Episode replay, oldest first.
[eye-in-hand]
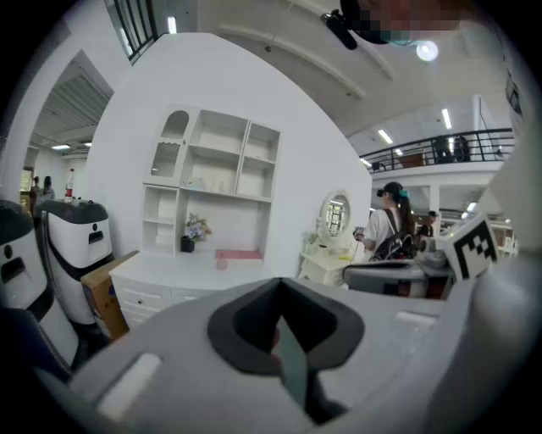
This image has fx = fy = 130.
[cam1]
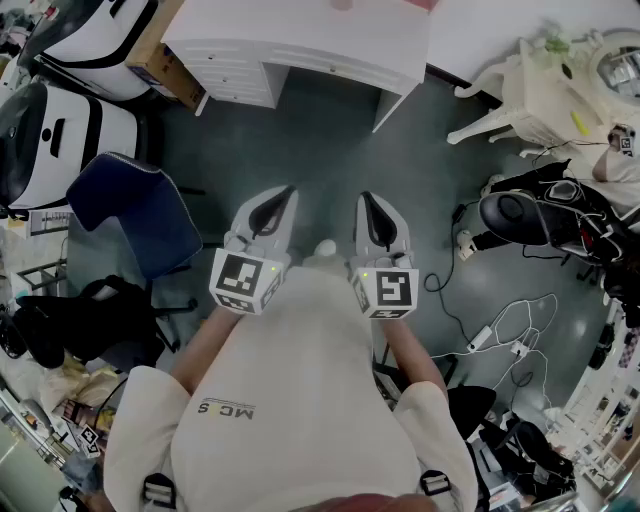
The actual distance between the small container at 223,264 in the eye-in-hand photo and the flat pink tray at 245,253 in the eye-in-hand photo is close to 329 millimeters.
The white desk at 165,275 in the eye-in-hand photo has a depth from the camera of 599 millimeters.
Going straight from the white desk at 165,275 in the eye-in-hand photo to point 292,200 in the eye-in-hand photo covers 1297 millimeters.
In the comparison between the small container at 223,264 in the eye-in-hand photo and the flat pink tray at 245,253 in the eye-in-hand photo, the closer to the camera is the small container.
